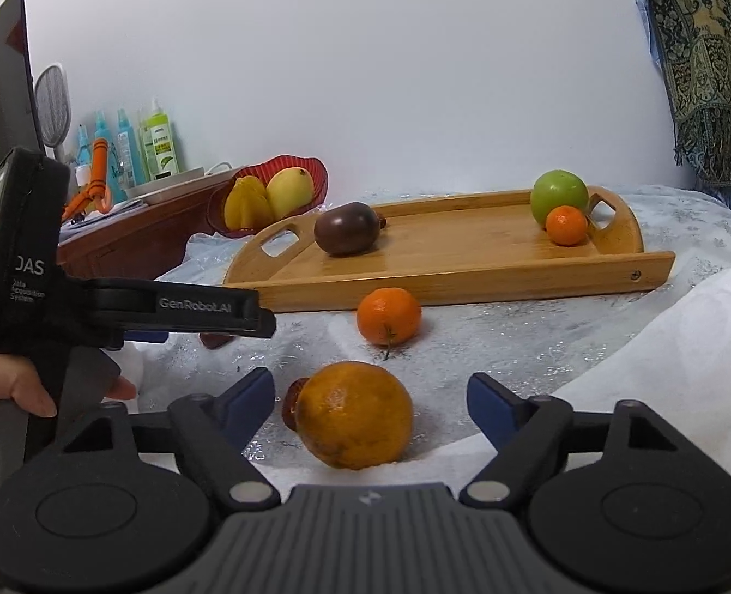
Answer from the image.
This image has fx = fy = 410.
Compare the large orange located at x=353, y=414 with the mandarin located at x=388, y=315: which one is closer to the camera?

The large orange

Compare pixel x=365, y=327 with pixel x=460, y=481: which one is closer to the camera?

Pixel x=460, y=481

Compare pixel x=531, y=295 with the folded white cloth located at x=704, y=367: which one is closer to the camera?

The folded white cloth located at x=704, y=367

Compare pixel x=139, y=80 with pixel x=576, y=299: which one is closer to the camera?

Pixel x=576, y=299

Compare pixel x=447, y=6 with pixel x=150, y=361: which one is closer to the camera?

Pixel x=150, y=361

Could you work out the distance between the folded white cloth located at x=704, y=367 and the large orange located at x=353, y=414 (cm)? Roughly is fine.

Approximately 18 centimetres

